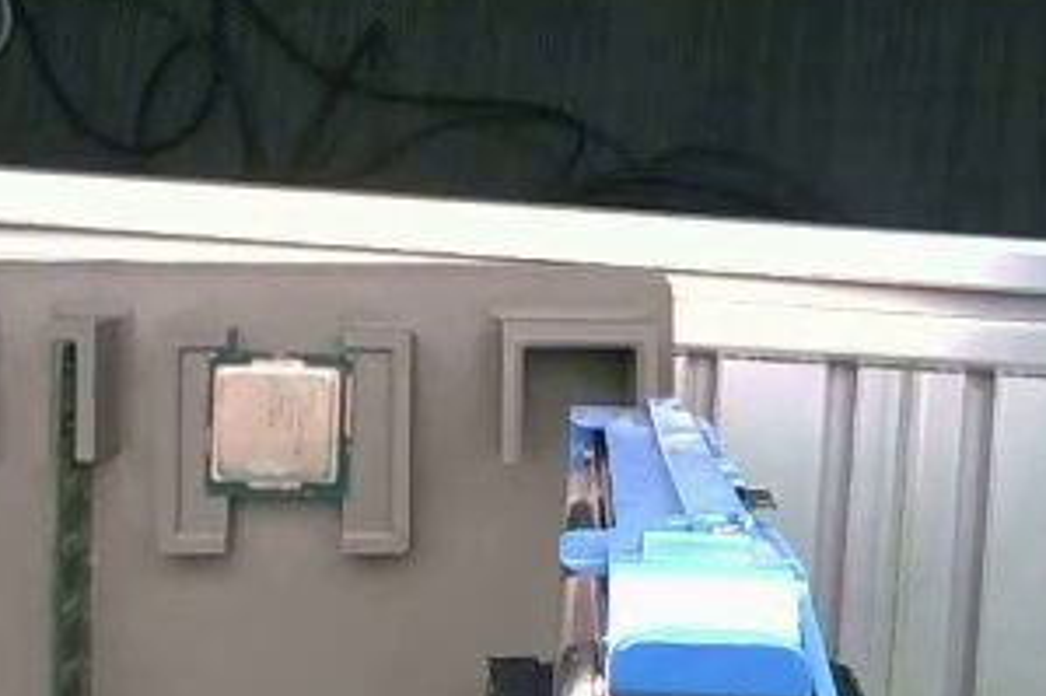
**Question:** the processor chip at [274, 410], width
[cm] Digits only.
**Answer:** 3.3

